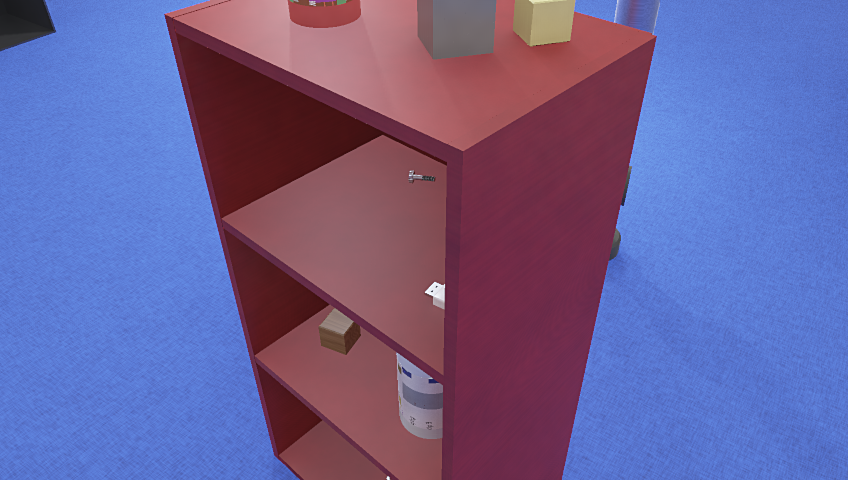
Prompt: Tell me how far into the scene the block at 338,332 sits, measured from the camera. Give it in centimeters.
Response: Maybe 69.5 cm.

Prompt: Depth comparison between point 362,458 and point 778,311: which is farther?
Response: Farther: point 778,311

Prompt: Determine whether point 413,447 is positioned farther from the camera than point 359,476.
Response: No.

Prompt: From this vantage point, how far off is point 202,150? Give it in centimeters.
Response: I'd say 55.8 cm.

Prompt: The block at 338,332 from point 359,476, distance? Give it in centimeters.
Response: My estimate is 21.4 cm.

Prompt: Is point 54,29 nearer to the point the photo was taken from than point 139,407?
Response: No.

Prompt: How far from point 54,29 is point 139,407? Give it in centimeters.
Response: They're about 147.5 cm apart.

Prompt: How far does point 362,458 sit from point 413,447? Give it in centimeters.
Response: Best guess: 22.1 cm.

